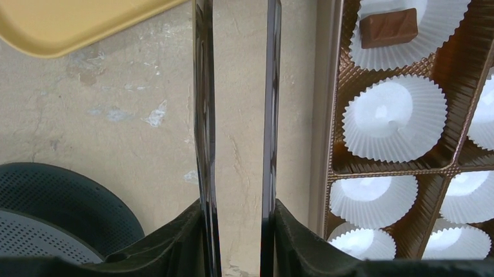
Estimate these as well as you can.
To reach the yellow tray located at (46, 27) from the image centre, should the gripper move away from or towards the image's left edge? -> towards
To push the yellow tray located at (46, 27) aside, should the gripper travel along the right or left part of the frame? -> left
